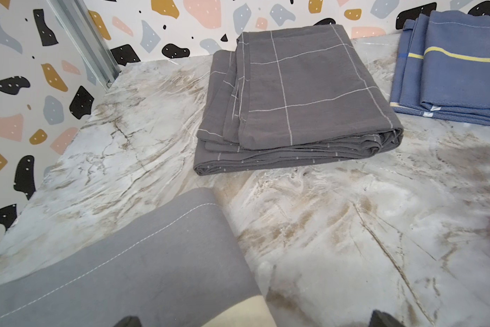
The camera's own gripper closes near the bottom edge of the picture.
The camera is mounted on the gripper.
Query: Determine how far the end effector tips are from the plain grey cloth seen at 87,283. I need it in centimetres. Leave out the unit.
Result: 16.0
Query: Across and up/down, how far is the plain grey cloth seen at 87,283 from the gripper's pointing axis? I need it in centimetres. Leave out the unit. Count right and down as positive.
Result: [-13.2, 5.7]
